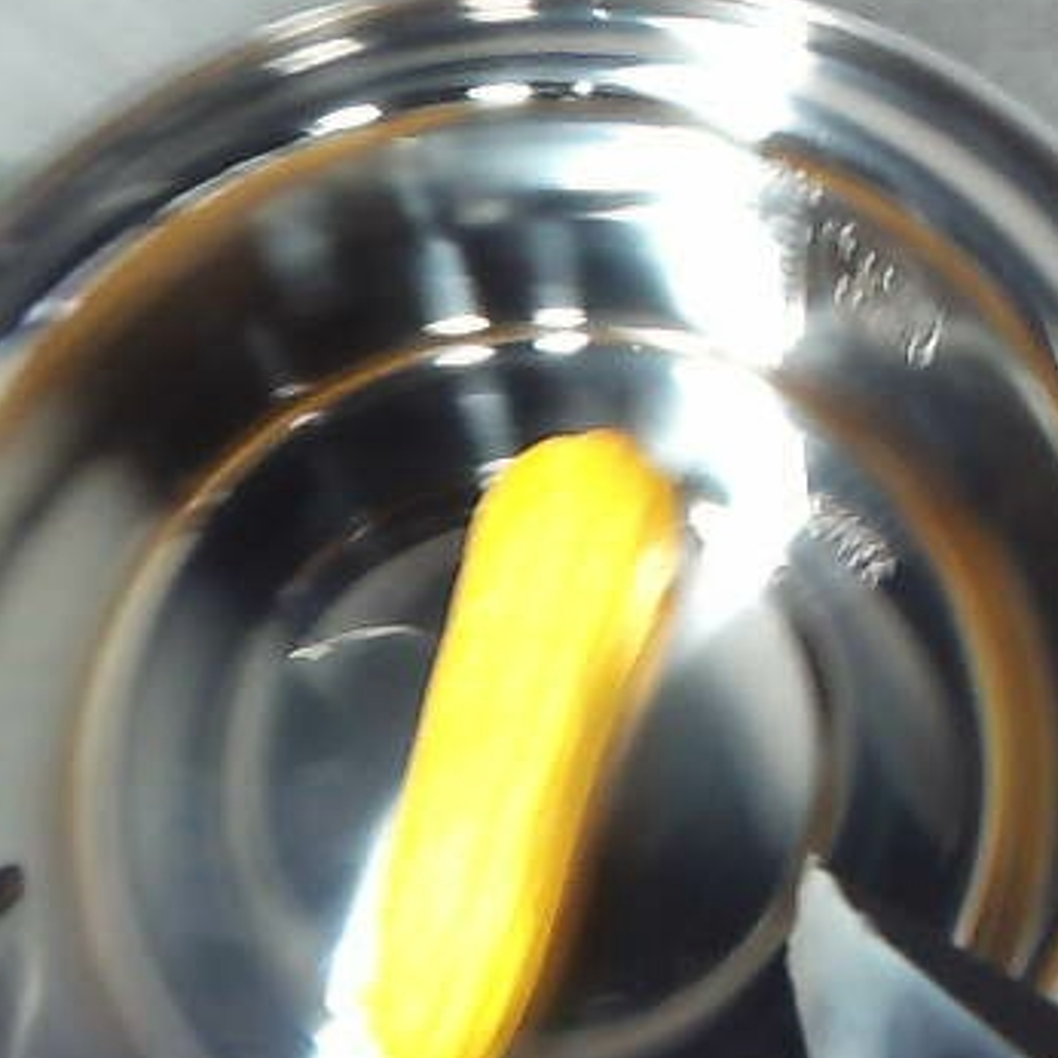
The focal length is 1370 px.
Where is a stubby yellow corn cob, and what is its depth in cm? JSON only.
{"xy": [521, 762], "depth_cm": 24.4}
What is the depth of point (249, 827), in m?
0.315
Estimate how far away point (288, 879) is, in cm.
31.2
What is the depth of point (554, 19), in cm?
24.6
